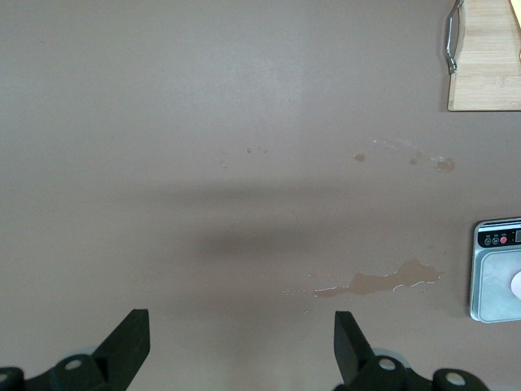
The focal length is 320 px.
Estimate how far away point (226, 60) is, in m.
0.502
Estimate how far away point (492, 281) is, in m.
0.575
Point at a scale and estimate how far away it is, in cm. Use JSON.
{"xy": [496, 260], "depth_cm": 56.8}
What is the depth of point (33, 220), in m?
0.547
